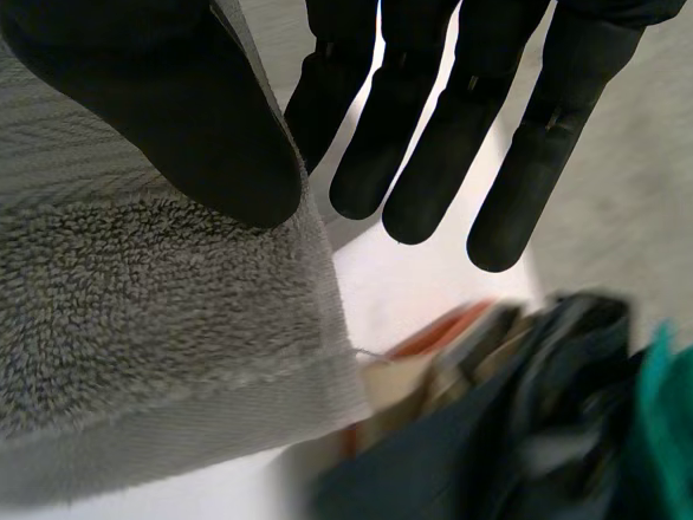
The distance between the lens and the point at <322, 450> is 10 in.
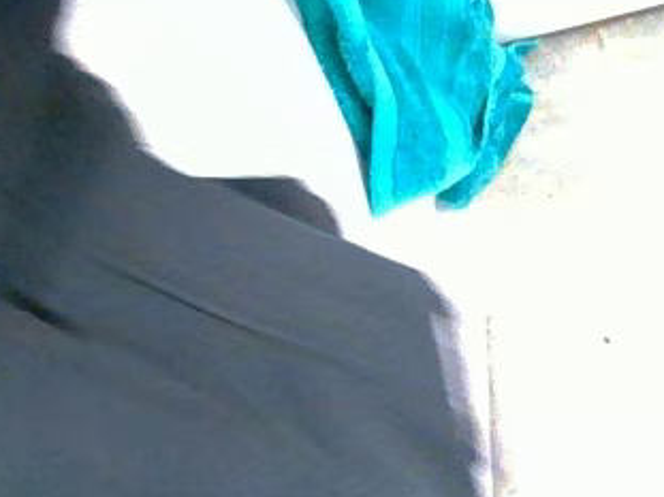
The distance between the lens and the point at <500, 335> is 30 in.
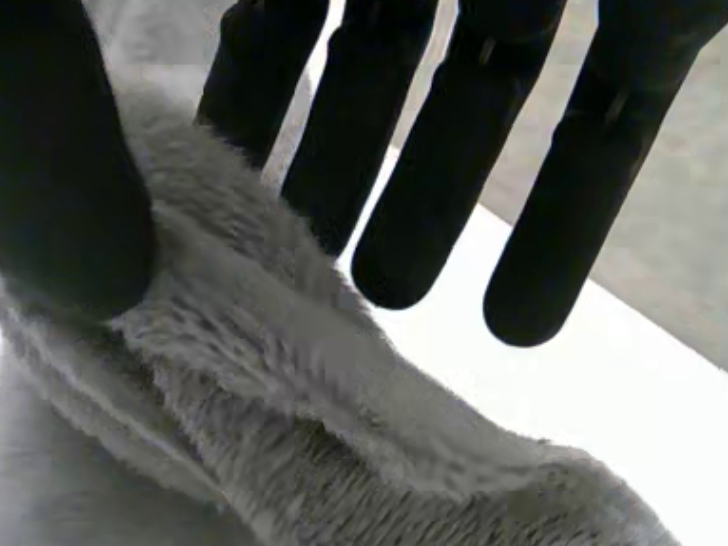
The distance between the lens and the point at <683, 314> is 27 in.
